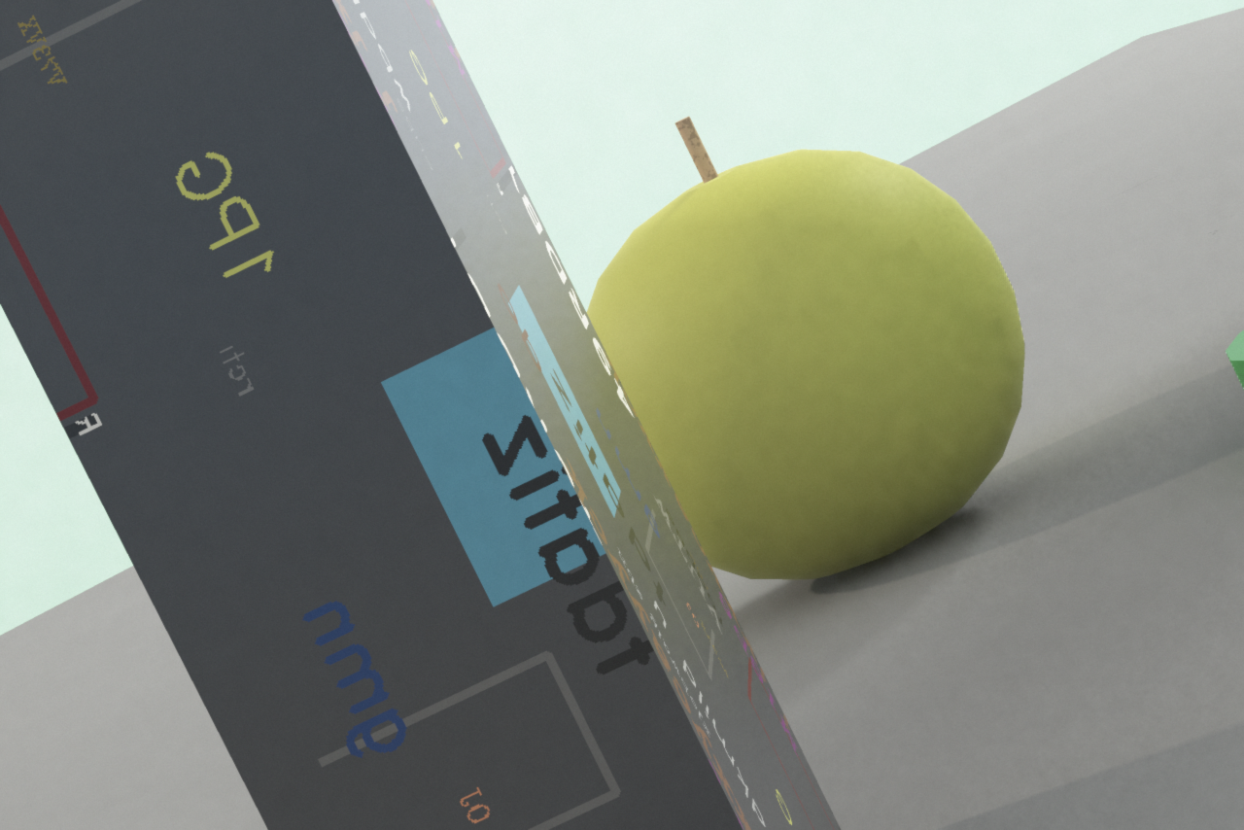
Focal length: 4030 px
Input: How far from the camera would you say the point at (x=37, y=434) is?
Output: The camera's distance to the point at (x=37, y=434) comes out to 3.316 meters.
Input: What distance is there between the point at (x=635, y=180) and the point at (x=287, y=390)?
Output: The point at (x=287, y=390) lies at a distance from the point at (x=635, y=180) of about 3.057 meters.
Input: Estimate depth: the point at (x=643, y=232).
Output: Relative to the camera, the point at (x=643, y=232) sits at a depth of 0.607 meters.
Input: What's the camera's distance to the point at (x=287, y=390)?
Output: The camera sees the point at (x=287, y=390) at a depth of 0.355 meters.
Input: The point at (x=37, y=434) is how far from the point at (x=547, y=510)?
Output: Taking depth into account, the point at (x=547, y=510) and the point at (x=37, y=434) are 2.998 meters apart.
